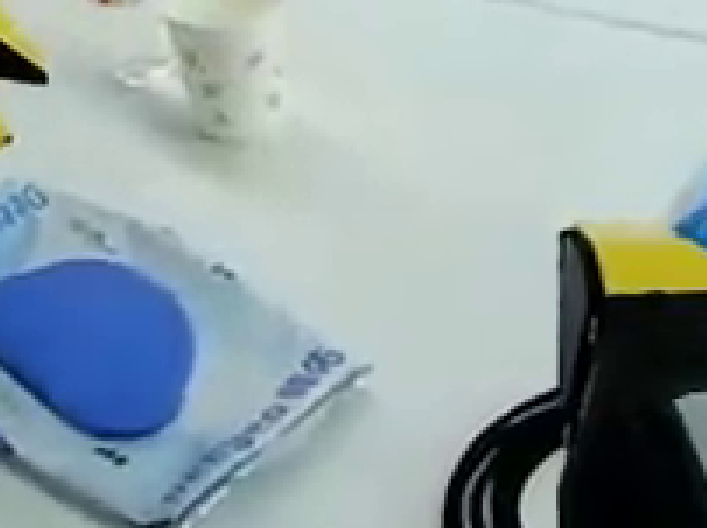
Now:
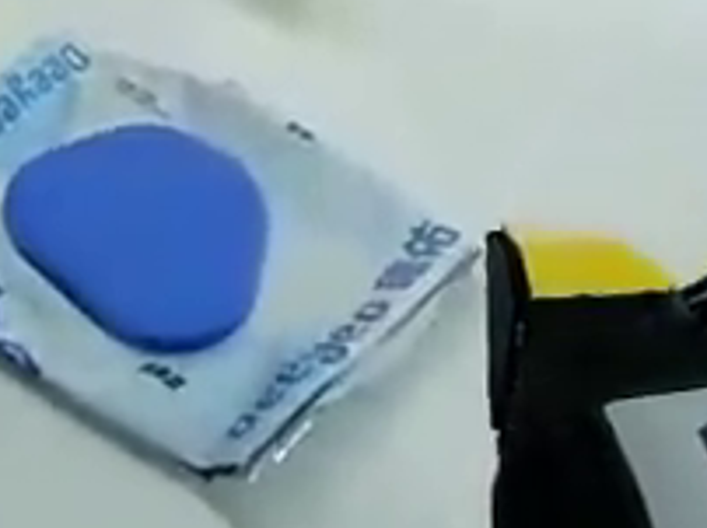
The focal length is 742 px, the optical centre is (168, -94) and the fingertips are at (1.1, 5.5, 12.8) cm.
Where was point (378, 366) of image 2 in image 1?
[278, 453]
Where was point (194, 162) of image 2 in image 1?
[135, 293]
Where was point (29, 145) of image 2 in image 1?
out of view
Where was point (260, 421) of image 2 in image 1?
[189, 489]
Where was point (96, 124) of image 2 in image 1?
[53, 255]
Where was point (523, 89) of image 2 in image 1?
[411, 242]
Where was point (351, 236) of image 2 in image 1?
[261, 355]
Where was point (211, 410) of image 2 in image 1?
[150, 481]
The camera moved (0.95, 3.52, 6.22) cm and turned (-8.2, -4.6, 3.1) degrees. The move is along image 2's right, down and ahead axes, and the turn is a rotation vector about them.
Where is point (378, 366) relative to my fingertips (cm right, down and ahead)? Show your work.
Same point in image 1: (278, 453)
Lens distortion: too large to triangulate
Depth ≈ 17.7 cm
Right of the camera ≈ 6.0 cm
Down from the camera ≈ 13.2 cm
Offset = (right, down, depth) - fingertips = (6.0, 13.2, 17.7) - (1.1, 5.5, 12.8) = (4.9, 7.7, 4.9) cm
Would the fingertips close on that exact spot? no
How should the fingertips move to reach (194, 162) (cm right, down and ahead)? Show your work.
Same point in image 1: (135, 293)
Lens distortion: too large to triangulate
Depth ≈ 27.0 cm
Right of the camera ≈ 1.0 cm
Down from the camera ≈ 9.7 cm
Offset = (right, down, depth) - fingertips = (1.0, 9.7, 27.0) - (1.1, 5.5, 12.8) = (-0.1, 4.2, 14.2) cm
Would the fingertips close on that exact spot? no
